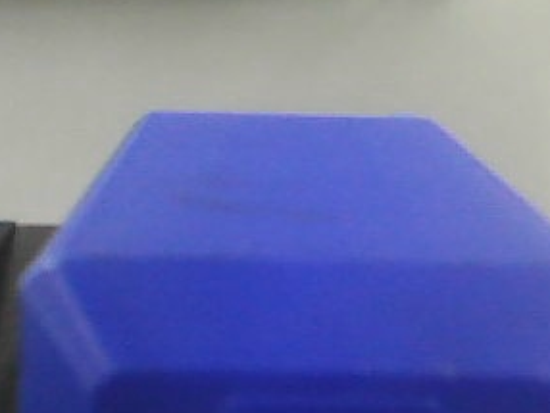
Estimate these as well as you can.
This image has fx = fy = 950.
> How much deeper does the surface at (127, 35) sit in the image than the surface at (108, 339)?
The gap is 222.3 centimetres.
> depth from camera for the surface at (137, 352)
I'd say 6.9 centimetres.
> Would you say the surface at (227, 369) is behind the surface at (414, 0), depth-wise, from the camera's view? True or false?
False
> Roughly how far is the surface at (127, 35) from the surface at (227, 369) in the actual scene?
I'd say 229.5 centimetres.
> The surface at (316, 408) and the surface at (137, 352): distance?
It's about 1.3 centimetres.
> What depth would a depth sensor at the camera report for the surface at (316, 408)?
Close to 7.0 centimetres.
